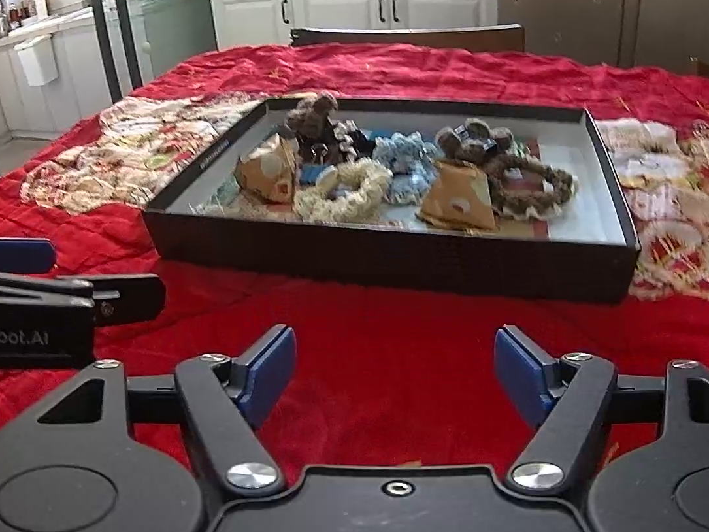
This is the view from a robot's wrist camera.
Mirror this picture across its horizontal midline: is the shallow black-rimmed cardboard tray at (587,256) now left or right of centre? Right.
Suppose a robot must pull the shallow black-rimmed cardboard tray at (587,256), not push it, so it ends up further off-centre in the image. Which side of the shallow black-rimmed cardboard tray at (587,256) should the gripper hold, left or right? Right.
